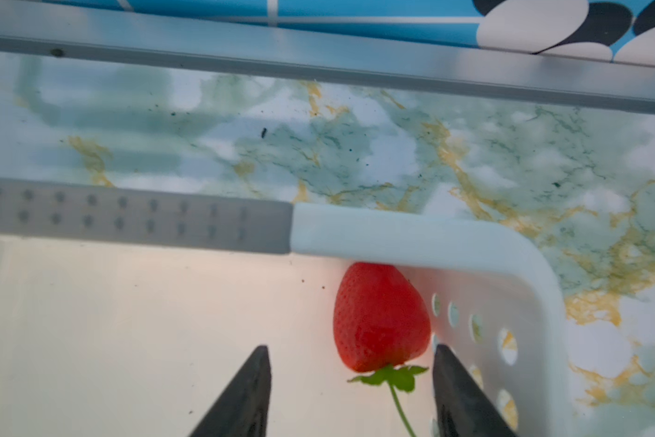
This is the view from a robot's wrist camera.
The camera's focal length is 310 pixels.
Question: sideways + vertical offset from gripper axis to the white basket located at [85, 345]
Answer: Left by 4.4 inches, down by 1.2 inches.

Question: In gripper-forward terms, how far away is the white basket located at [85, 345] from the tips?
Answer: Approx. 1.1 inches.

